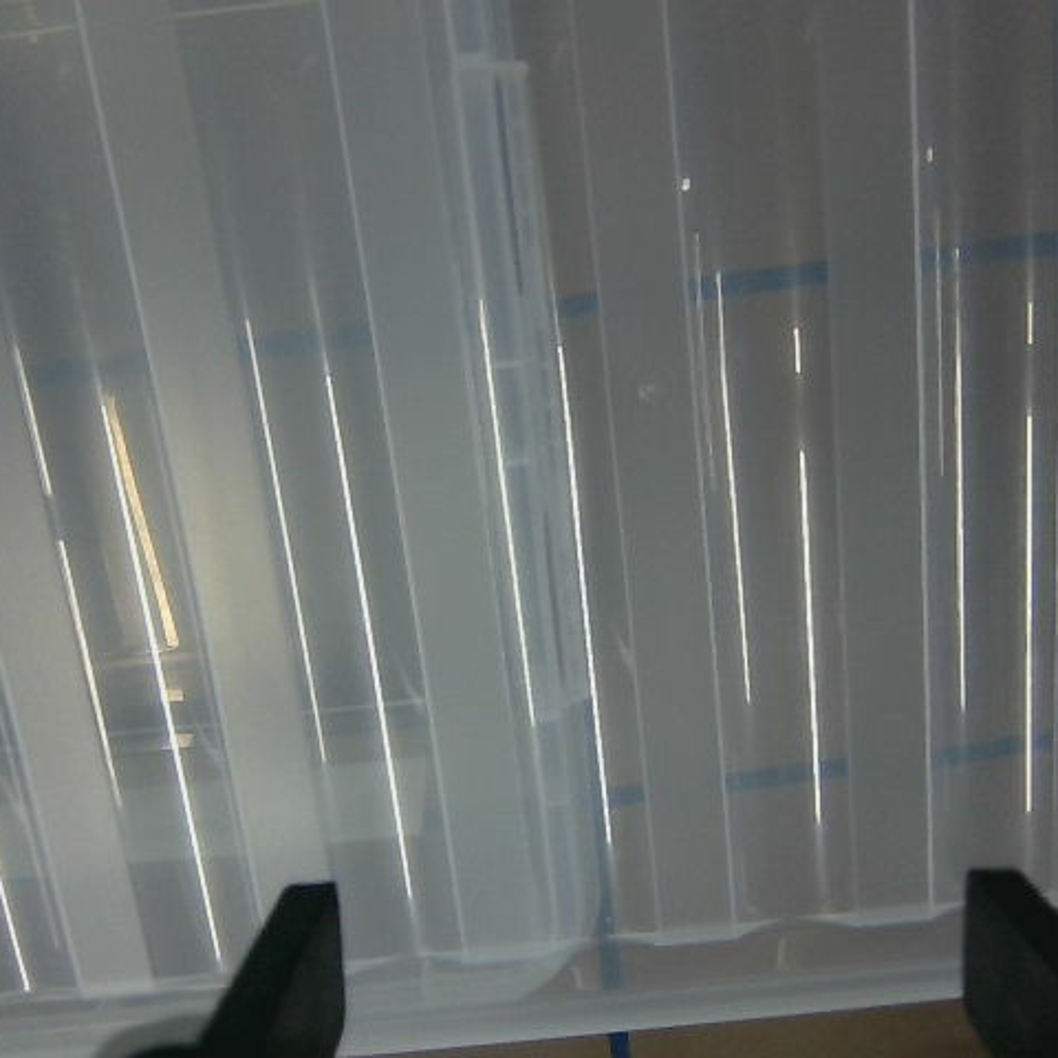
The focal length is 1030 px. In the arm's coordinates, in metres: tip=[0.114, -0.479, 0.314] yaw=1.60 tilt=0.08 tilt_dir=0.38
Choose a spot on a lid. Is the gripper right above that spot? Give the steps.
Lid: pixel (618, 486)
Spot straight below the gripper: (599, 638)
Error right in the image: about 0.005 m
Error up in the image: about 0.045 m
Image right, in the arm's axes = (cos(yaw), sin(yaw)) = (cos(1.60), sin(1.60)) = (-0.029, 1.000)
Image up, in the arm's axes = (-sin(yaw), cos(yaw)) = (-1.000, -0.029)
Move = error right * image right + error up * image up = 0.005 * (-0.029, 1.000) + 0.045 * (-1.000, -0.029) = (-0.045, 0.004) m
Goal = tip + move = (0.114, -0.479) + (-0.045, 0.004) = (0.069, -0.475) m
Length of the move = sqrt((-0.045)^2 + 0.004^2) = 0.045 m
Lined up (within 0.02 m)? 0.045 >= 0.02, so no
